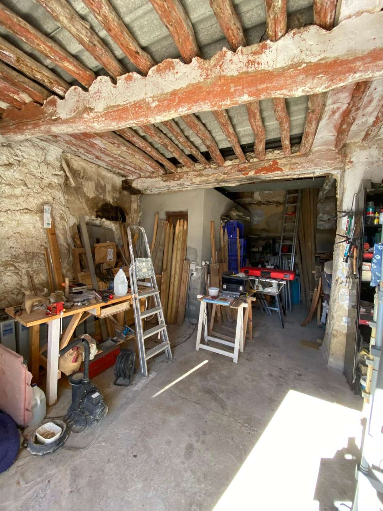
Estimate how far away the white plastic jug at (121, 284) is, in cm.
283.2
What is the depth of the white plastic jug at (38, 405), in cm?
189.0
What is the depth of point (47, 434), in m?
1.744
